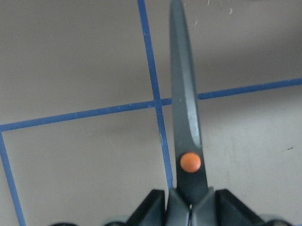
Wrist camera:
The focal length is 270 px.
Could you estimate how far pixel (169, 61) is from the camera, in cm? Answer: 40.9
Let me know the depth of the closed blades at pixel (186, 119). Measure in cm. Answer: 13.4
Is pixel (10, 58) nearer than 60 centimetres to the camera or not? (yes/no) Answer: yes
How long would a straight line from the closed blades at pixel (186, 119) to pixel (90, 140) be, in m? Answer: 0.310
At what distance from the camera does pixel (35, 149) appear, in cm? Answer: 42.3
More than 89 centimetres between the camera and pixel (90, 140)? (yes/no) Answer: no
